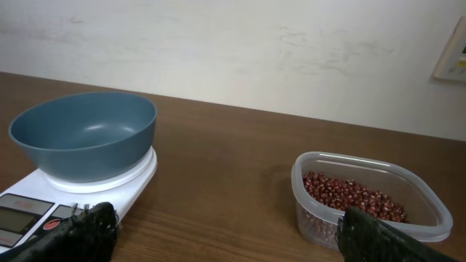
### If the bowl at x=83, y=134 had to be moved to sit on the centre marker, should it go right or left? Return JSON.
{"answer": "right"}

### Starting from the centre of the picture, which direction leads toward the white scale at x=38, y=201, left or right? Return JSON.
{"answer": "left"}

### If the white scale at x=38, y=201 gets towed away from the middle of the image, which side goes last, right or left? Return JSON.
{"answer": "right"}

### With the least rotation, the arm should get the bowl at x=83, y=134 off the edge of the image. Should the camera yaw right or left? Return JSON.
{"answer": "right"}

